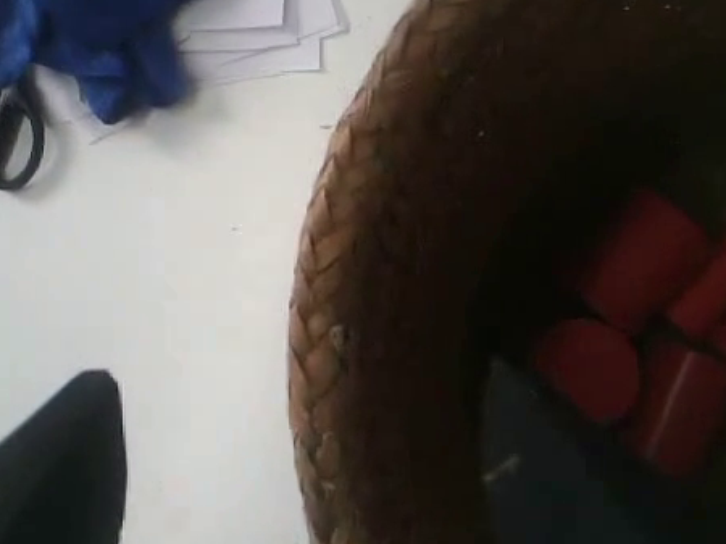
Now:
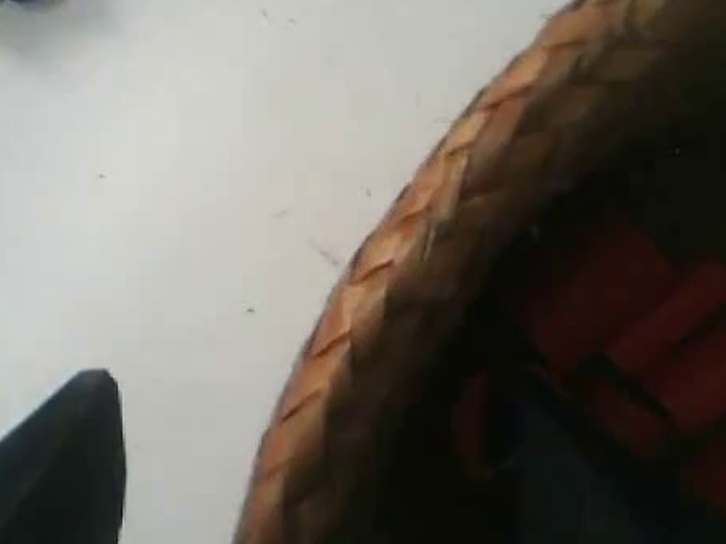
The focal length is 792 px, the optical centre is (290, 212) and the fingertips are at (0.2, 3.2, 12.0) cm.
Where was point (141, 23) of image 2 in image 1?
[251, 111]
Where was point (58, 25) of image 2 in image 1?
[194, 122]
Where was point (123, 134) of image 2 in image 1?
[246, 195]
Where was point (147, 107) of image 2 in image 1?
[262, 172]
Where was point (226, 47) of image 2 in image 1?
[315, 119]
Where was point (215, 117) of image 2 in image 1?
[312, 172]
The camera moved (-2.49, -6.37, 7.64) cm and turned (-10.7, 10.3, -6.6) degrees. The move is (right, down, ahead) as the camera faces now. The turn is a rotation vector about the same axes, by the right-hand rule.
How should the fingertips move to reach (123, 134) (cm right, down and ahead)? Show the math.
Same point in image 1: (246, 195)
Lens distortion: small
Corrected for the turn = (246, 195) rotated by (10.7, -10.3, 6.6) degrees = (109, 28)
Shift in y = 28 - 134 = -106 px
Pixels from centre = 28 - 212 = -184 px
Depth = (focal length * move down - pixels from centre * move ahead) / shift = (792 * (-6.37) - (-184) * 7.64) / (-106) = (-5045.04 - (-1405.76)) / (-106) = -3639.28 / (-106) = 34.3 cm
Right of the camera = (x - centre x) * depth / focal length = (123 - 290) * 34.3 / 792 = -7.2 cm
Down from the camera = (y - centre y) * depth / focal length = (134 - 212) * 34.3 / 792 = -3.4 cm
From the fingertips = (right, down, depth) - fingertips = (-7.2, -3.4, 34.3) - (0.2, 3.2, 12.0) = (-7.4, -6.6, 22.3) cm
Between the fingers? no
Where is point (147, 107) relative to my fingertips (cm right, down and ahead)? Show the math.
Same point in image 1: (262, 172)
Lens distortion: small
Corrected for the turn = (262, 172) rotated by (10.7, -10.3, 6.6) degrees = (128, 6)
Shift in y = 6 - 107 = -101 px
Pixels from centre = 6 - 212 = -206 px
Depth = (focal length * move down - pixels from centre * move ahead) / shift = (792 * (-6.37) - (-206) * 7.64) / (-101) = (-5045.04 - (-1573.84)) / (-101) = -3471.2 / (-101) = 34.4 cm
Right of the camera = (x - centre x) * depth / focal length = (147 - 290) * 34.4 / 792 = -6.2 cm
Down from the camera = (y - centre y) * depth / focal length = (107 - 212) * 34.4 / 792 = -4.6 cm
From the fingertips = (right, down, depth) - fingertips = (-6.2, -4.6, 34.4) - (0.2, 3.2, 12.0) = (-6.4, -7.8, 22.4) cm
Between the fingers? no
